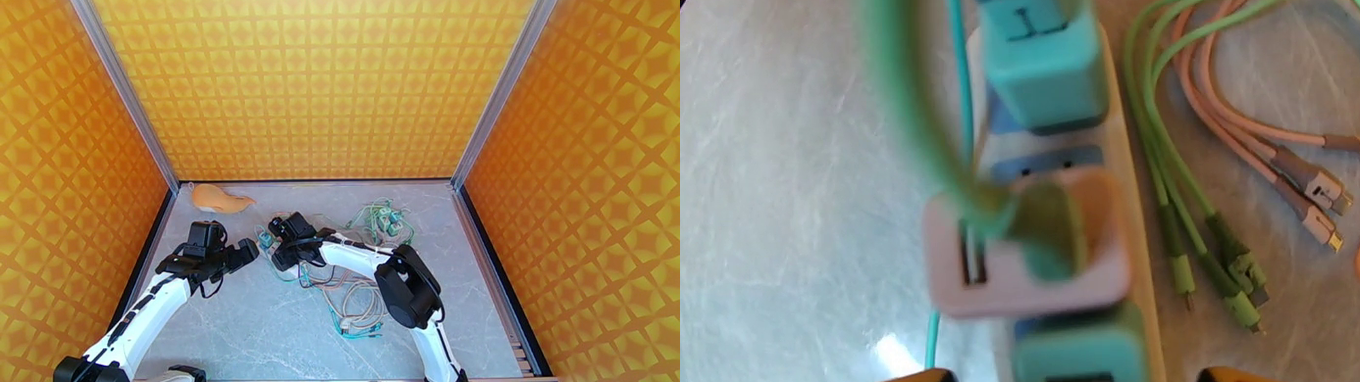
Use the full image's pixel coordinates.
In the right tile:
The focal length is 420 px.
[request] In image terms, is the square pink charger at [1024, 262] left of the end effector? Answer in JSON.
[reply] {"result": true}
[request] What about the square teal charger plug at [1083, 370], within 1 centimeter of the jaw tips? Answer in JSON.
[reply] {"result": false}
